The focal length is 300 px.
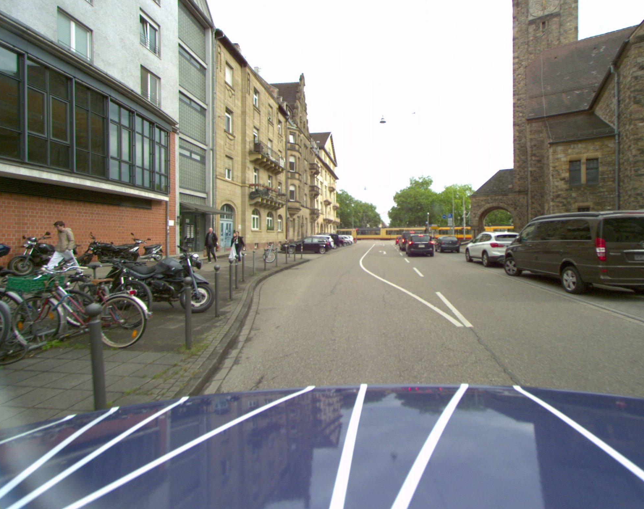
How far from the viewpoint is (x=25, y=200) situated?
11.2 meters

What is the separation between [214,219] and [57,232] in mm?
11302

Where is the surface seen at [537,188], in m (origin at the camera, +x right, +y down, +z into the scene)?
(17.34, -5.26, 21.35)

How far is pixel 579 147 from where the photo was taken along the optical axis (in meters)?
14.8

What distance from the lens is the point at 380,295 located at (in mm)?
8231

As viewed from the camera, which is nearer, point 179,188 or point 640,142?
point 640,142

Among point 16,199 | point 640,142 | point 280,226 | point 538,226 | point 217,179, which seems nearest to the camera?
point 538,226

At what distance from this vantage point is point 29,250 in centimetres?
1083

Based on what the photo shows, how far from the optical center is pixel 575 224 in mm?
6279

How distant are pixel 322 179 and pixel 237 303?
51407 mm

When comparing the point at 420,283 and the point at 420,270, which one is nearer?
the point at 420,283

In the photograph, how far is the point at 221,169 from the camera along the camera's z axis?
73.5ft

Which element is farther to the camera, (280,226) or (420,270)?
(280,226)

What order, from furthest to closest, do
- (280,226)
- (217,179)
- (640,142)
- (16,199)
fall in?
(280,226) → (217,179) → (640,142) → (16,199)

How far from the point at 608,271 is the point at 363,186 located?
43.9m

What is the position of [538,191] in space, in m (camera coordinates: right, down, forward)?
(17.32, -4.99, 21.27)

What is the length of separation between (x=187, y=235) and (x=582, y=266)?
63.3ft

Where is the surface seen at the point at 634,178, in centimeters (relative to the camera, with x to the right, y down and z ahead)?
(1486, -358, 1194)

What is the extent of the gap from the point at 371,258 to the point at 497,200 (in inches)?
1034

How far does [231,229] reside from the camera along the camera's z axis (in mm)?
24655

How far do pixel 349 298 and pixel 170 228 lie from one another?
13.4 metres

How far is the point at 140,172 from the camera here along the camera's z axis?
1464 cm

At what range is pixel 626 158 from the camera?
12798 mm
